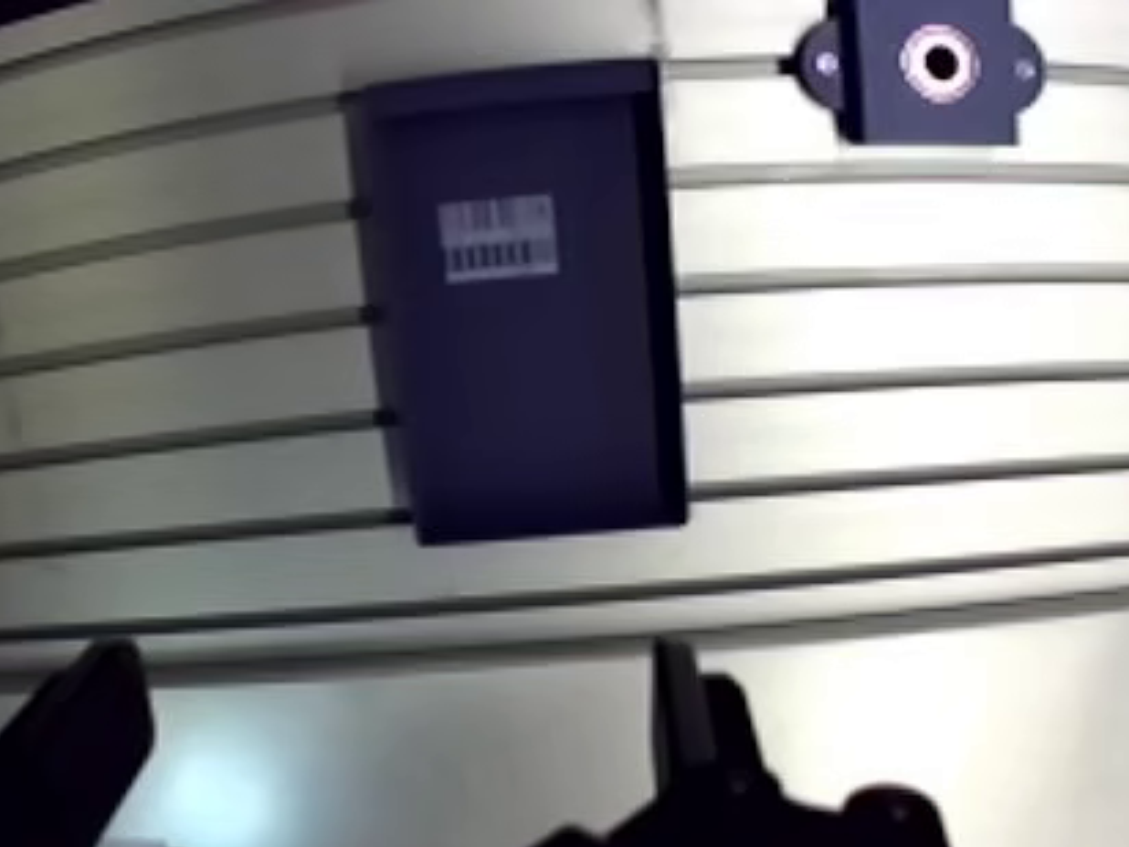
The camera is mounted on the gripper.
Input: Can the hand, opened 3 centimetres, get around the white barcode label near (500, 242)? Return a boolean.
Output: false
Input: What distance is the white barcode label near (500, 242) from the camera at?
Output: 17.8 inches
